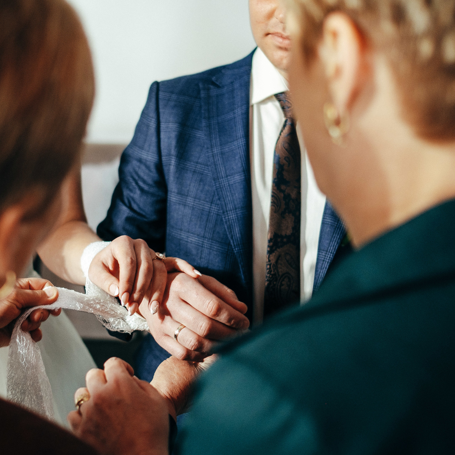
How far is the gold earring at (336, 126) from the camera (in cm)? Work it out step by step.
Edge pixels: (329, 102), (342, 144)
Physical size ≈ 2.8 cm
Size in the image = √((342 − 329)² + (144 − 102)²) = 44 px
Focal length ≈ 680 px
Distance = focal length × physical size ÷ size in the image = 680 × 2.8 ÷ 44 = 43.3 cm
